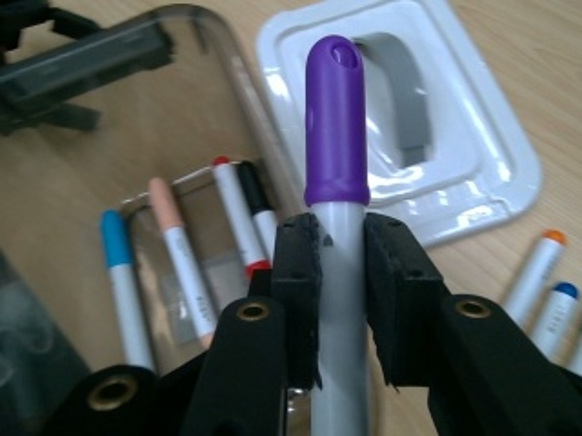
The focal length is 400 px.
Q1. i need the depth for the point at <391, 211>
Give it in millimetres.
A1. 279

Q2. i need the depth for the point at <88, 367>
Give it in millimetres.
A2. 279

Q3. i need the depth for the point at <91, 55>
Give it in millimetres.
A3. 214

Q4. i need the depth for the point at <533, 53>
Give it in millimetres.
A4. 315

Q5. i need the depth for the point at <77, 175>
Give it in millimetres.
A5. 305

